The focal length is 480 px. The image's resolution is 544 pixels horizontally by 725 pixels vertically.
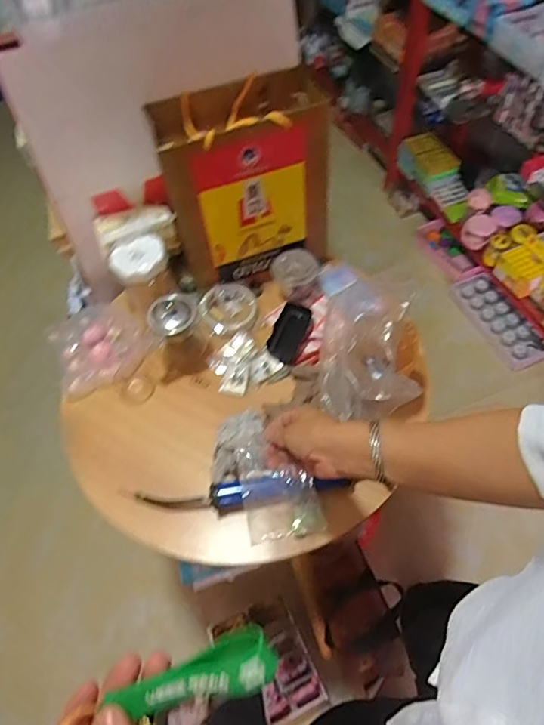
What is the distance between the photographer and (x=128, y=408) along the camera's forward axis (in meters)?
0.746

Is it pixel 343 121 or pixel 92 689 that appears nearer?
pixel 92 689

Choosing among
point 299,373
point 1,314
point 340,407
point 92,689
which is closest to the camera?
point 92,689

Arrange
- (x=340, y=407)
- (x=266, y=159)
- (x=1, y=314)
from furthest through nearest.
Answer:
(x=1, y=314) → (x=266, y=159) → (x=340, y=407)

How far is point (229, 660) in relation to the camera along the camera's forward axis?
250 millimetres

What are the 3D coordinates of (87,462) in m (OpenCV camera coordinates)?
(-0.267, 0.145, 0.695)

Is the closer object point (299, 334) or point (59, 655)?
point (299, 334)

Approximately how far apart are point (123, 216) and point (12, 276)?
1.349 meters

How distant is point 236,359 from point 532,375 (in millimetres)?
1089

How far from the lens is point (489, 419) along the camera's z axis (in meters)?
0.394

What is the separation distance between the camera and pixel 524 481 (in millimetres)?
375

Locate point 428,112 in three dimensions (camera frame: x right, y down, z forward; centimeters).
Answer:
(55.6, -89.3, 171.3)

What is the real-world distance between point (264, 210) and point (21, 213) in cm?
161.8

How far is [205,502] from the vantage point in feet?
2.114

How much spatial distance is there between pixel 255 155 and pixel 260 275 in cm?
22.2

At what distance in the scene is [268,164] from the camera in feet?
2.262

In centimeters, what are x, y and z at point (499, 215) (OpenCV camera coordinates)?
(70.0, -45.3, 148.1)

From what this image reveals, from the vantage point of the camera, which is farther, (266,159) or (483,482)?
(266,159)

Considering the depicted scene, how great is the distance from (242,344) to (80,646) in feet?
2.966

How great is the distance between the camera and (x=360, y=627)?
3.368 ft

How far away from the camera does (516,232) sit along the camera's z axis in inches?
55.68

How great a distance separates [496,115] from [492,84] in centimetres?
8.2

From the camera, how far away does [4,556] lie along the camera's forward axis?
47.68 inches
